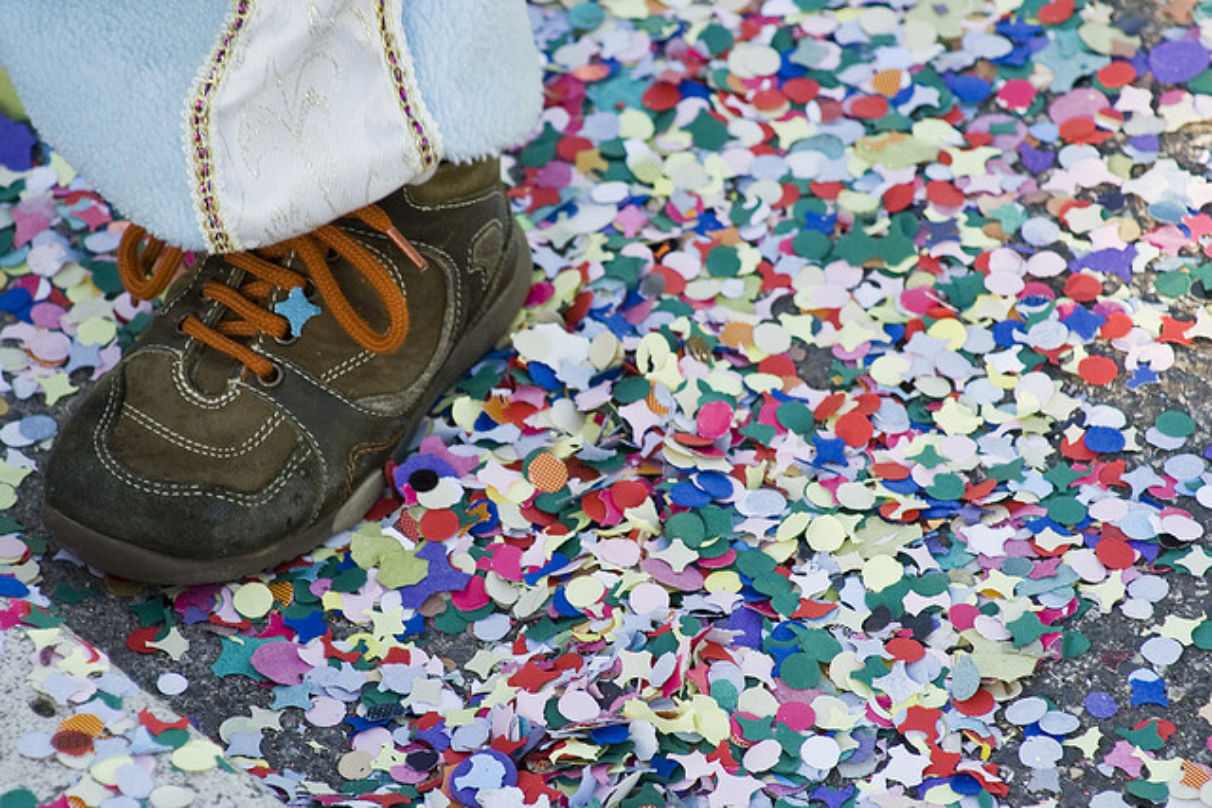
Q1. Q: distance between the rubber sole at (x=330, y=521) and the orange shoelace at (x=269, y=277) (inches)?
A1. About 2.9 inches

